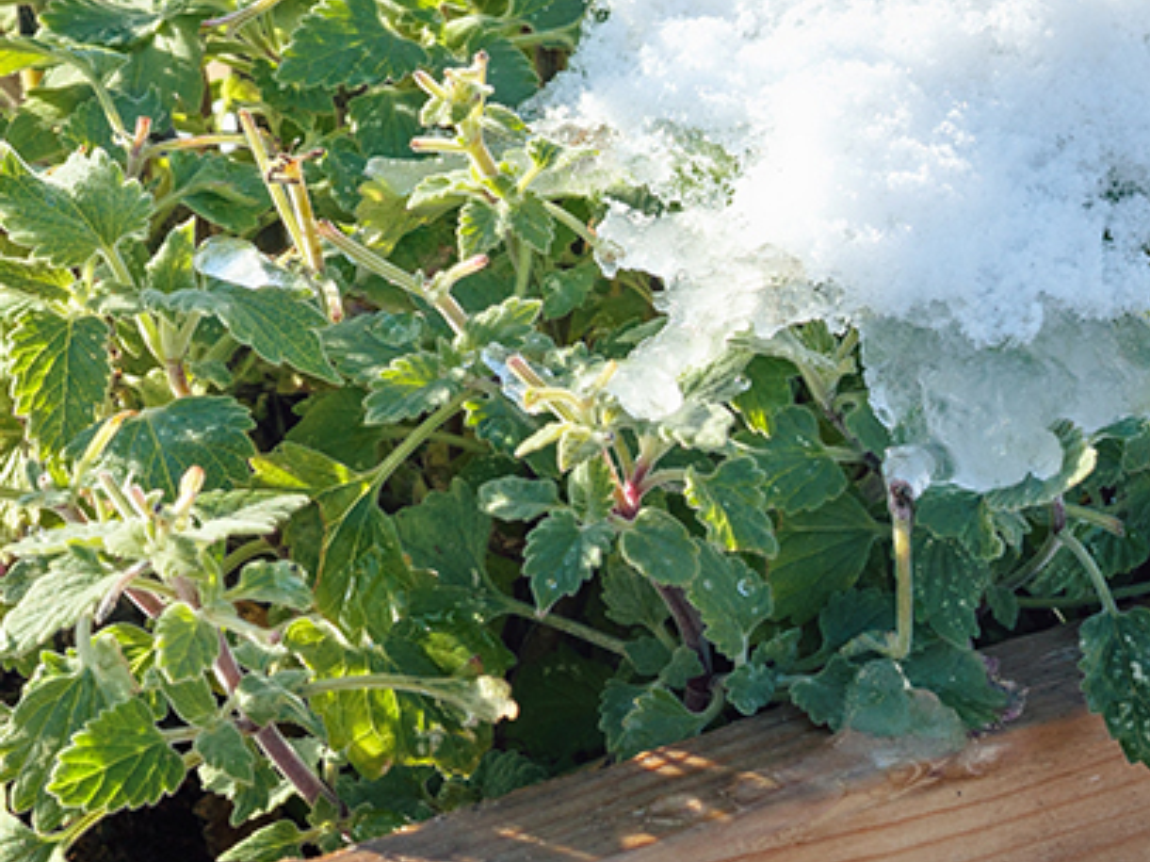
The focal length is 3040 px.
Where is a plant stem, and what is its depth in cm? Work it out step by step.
Location: (902, 569)
Opposite edges: (899, 481), (902, 659)
Size in the image = sqrt((902 - 899)^2 + (659 - 481)^2) = 178 px
True size: about 3.0 cm
Depth = focal length * true size / size in the image = 3040 * 3.0 / 178 = 51.2 cm
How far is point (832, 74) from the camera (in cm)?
53.2
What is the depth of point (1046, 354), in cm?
50.5
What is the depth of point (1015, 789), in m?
0.52
